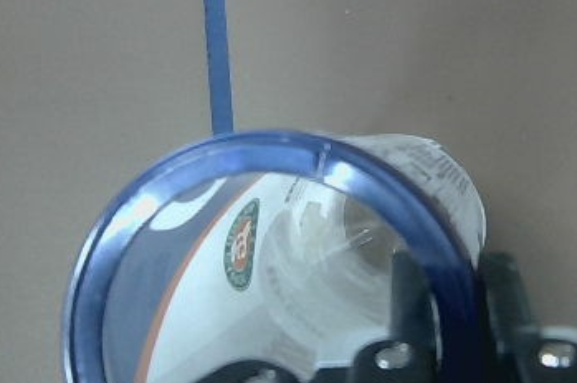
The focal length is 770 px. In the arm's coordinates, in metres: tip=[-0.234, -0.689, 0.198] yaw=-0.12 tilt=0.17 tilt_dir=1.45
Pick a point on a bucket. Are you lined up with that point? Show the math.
Bucket: at (250, 245)
Spot straight below the gripper: (454, 301)
Error right in the picture ≈ -0.048 m
Error up in the picture ≈ 0.006 m
Picture right, in the arm's axes = (cos(yaw), sin(yaw)) = (cos(-0.12), sin(-0.12)) = (0.993, -0.120)
Picture up, in the arm's axes = (-sin(yaw), cos(yaw)) = (0.120, 0.993)
Move = error right · picture right + error up · picture up = -0.048 · (0.993, -0.120) + 0.006 · (0.120, 0.993) = (-0.047, 0.012) m
Goal = tip + move = (-0.234, -0.689) + (-0.047, 0.012) = (-0.281, -0.677) m
Length of the move = √((-0.047)² + 0.012²) = 0.049 m
Lined up (within 0.02 m)? 0.049 ≥ 0.02, so no
